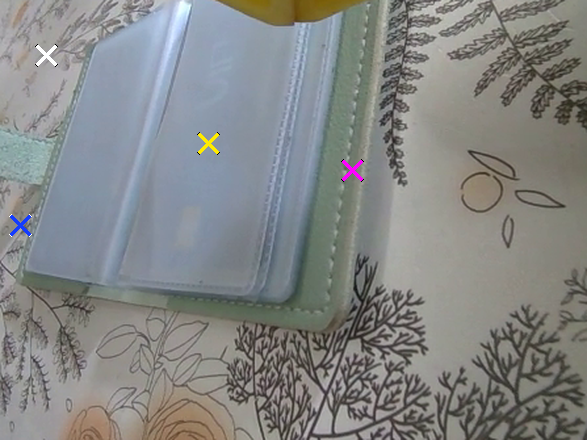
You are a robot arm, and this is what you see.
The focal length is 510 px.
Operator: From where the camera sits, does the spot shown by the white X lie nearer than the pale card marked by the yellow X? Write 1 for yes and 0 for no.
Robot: 0
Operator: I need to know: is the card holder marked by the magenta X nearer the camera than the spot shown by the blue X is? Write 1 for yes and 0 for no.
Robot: 1
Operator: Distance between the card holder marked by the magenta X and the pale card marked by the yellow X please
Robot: ~0.044 m
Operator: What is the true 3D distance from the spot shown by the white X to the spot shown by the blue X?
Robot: ~0.109 m
